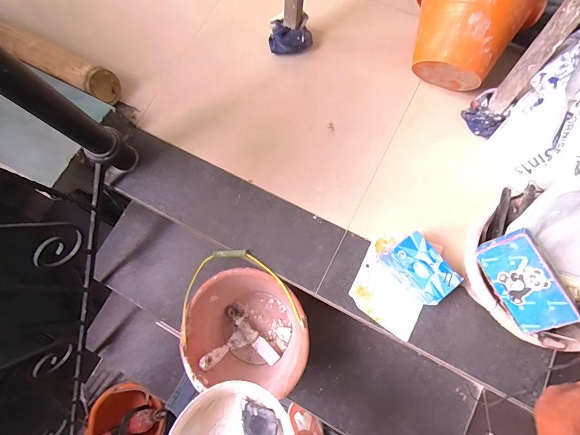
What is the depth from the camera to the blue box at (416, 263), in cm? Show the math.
Edges: (395, 244), (446, 297)
Physical span parallel to the image plane ≈ 15.0 cm
Span in the image = √((446 - 395)² + (297 - 244)²) = 74 px
Focal length ≈ 320 px
Depth = focal length · physical span / span in the image = 320 · 15.0 / 74 = 64.9 cm
